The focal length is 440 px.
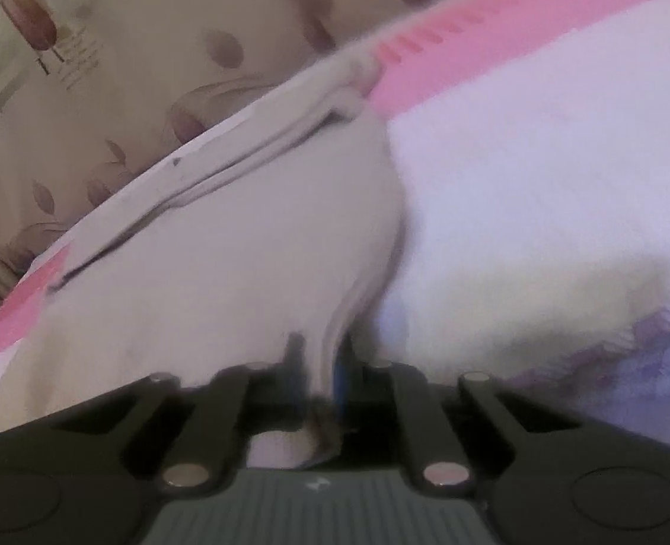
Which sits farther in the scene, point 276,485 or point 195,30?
point 195,30

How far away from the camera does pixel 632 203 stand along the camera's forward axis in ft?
0.48

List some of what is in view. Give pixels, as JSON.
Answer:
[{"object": "beige knitted sweater", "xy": [216, 259]}]

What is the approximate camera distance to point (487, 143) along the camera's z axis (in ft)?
0.75

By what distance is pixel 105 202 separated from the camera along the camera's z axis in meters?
0.76

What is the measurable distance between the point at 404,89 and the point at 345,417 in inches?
12.81

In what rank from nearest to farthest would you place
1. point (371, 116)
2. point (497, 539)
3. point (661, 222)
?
point (497, 539)
point (661, 222)
point (371, 116)

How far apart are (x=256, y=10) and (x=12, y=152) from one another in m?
0.57

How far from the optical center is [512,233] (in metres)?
0.18

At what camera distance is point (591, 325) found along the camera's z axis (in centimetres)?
13.4

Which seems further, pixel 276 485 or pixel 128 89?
pixel 128 89

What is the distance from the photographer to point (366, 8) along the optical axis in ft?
1.87

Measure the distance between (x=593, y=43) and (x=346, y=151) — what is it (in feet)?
0.65

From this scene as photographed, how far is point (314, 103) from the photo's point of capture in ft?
1.16

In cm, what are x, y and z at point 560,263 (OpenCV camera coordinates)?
(8.5, -0.2, 15.2)

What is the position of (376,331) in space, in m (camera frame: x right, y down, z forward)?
(0.015, 0.022, 0.163)

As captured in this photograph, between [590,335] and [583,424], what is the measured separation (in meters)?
0.08

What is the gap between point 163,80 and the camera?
2.128 feet
